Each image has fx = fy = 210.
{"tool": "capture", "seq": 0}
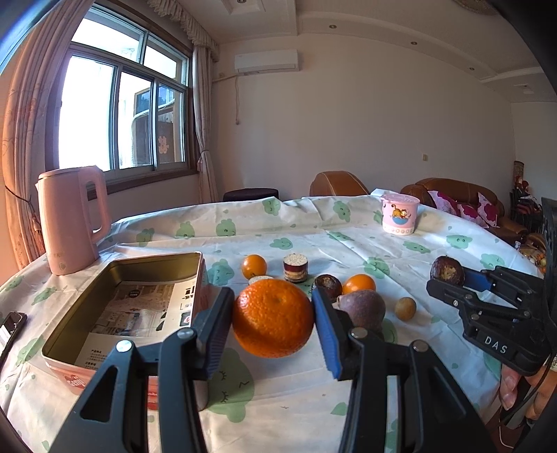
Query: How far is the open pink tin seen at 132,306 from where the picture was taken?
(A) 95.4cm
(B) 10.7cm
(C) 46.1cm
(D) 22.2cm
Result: (D)
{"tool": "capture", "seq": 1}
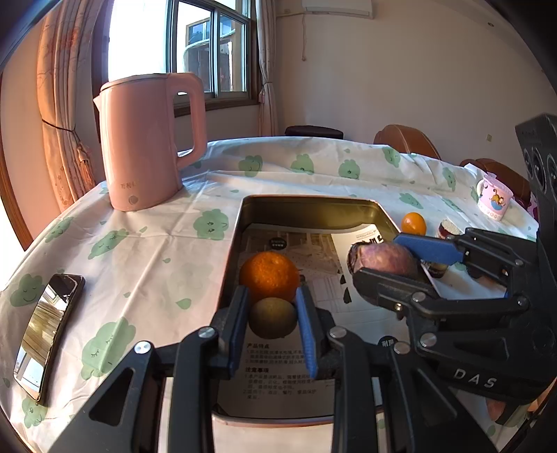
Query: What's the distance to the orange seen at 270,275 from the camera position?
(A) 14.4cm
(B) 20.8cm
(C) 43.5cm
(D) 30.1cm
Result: (A)
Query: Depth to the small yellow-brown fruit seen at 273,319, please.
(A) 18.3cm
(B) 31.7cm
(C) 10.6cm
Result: (C)
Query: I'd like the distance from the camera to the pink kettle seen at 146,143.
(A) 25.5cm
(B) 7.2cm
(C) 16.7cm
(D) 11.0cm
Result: (A)
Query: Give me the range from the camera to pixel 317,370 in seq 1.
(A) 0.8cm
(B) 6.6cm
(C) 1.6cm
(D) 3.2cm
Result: (B)
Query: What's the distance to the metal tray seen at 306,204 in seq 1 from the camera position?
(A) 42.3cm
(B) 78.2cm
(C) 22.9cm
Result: (C)
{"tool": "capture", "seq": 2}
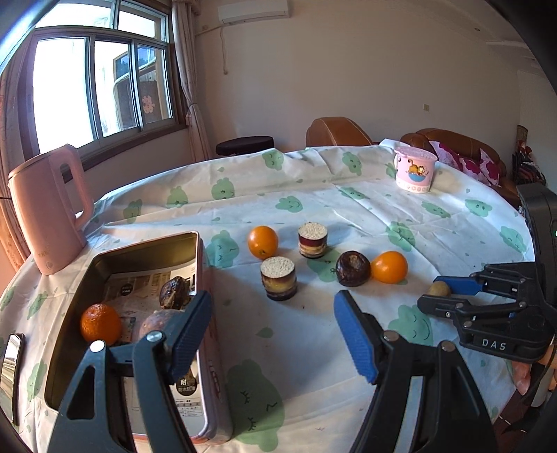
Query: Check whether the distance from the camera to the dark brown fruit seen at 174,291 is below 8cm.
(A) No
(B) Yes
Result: (A)
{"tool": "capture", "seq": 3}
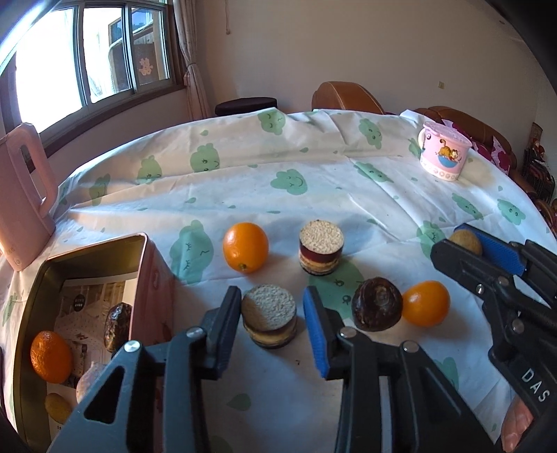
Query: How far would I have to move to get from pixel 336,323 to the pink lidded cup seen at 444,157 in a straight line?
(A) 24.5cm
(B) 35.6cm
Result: (B)
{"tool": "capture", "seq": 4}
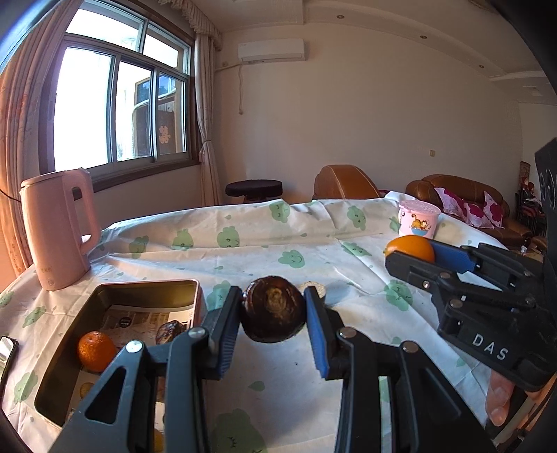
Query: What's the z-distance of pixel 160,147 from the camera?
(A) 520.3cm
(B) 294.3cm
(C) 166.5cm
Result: (C)
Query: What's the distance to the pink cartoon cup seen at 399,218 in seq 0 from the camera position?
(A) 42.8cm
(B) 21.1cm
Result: (A)
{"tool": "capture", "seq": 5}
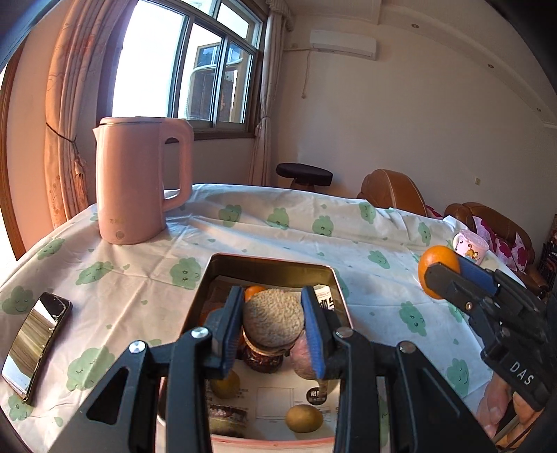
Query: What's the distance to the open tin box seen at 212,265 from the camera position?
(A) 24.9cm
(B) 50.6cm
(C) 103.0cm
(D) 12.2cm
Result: (A)
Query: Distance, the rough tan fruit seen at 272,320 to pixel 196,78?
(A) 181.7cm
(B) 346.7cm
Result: (A)
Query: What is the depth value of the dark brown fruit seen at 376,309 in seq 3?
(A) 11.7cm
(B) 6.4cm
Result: (A)
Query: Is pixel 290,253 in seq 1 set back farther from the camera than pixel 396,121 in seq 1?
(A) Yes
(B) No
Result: (B)
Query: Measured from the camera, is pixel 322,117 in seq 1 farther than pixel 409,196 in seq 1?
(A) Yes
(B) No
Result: (A)
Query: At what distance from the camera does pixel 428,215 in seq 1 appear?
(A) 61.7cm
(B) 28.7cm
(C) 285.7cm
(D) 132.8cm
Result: (B)
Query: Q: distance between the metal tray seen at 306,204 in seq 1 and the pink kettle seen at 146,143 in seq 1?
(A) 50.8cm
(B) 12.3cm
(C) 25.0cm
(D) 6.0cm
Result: (C)
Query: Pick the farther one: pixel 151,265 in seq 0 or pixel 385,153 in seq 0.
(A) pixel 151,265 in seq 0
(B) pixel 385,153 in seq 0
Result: (B)
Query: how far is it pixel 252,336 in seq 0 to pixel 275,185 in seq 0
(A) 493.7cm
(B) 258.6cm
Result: (B)
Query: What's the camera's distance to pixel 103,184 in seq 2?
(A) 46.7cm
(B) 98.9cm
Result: (B)
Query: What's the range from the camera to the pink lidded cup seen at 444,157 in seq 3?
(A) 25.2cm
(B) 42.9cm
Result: (A)
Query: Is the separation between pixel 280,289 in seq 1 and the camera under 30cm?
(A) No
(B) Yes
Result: (B)
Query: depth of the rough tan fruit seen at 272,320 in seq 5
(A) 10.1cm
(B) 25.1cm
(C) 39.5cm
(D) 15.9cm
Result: (A)
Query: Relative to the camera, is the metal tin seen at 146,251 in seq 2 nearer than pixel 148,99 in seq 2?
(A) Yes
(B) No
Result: (A)
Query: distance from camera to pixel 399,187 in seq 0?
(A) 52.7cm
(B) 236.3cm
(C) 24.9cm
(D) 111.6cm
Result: (B)
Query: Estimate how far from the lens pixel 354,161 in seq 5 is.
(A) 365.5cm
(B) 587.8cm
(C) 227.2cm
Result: (C)
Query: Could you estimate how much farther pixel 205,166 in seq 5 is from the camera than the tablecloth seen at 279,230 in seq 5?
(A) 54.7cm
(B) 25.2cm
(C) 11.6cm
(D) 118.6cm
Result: (D)
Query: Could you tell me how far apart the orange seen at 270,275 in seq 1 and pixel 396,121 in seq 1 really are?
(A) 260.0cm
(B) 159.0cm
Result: (A)
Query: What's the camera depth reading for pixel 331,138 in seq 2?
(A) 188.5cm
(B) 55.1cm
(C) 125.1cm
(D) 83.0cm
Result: (C)
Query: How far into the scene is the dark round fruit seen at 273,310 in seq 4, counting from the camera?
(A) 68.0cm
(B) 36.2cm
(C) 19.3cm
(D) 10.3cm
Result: (D)
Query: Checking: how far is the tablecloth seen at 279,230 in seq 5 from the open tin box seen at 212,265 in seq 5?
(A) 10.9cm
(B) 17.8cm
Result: (B)
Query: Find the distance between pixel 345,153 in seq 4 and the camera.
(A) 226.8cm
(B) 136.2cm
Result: (A)
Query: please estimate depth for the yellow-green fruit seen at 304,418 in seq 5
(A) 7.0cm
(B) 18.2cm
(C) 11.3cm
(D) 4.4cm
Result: (C)
